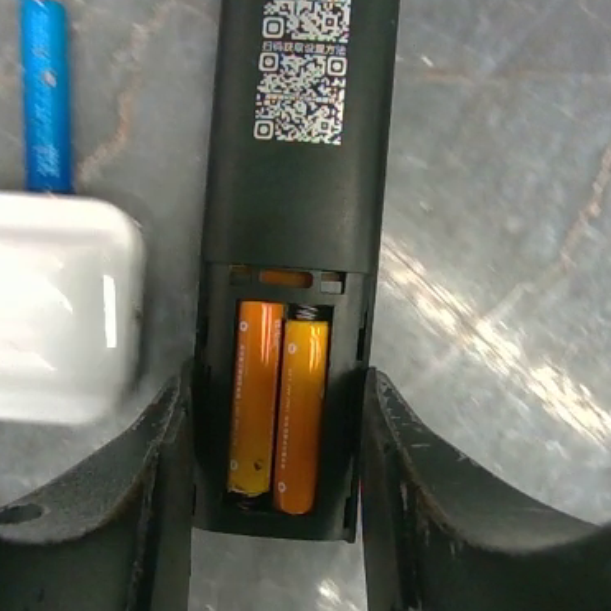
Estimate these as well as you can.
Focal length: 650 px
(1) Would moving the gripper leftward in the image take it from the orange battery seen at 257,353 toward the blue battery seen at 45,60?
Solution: Yes.
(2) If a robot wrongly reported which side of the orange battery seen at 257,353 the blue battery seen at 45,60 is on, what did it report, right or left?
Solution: Right.
